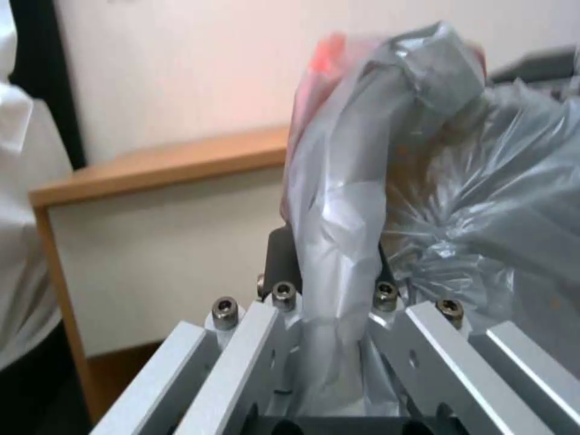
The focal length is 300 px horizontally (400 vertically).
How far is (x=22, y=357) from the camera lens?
1.115 feet

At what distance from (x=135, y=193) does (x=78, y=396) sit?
1.122 ft

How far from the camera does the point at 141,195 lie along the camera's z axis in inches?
12.71

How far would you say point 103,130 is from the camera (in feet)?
1.962

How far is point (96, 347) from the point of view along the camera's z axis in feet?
1.154

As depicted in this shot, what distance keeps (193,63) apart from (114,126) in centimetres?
19.0

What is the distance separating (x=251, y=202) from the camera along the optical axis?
13.57 inches

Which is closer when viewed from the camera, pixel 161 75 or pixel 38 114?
pixel 38 114

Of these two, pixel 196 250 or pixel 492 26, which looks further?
pixel 492 26

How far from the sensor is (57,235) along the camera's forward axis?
0.319 meters

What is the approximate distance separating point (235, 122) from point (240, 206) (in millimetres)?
332

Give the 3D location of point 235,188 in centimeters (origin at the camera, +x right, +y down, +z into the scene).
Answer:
(-6.3, -2.2, 33.8)

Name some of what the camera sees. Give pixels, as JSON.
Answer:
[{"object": "bag film", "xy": [338, 241]}]

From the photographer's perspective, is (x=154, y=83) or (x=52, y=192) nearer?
(x=52, y=192)

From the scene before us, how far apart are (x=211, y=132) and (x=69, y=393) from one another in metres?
0.429

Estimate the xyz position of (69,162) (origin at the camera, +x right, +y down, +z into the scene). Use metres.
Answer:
(-0.407, -0.071, 0.535)

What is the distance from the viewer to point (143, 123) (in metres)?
0.608

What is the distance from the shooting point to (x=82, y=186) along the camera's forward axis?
0.299 m
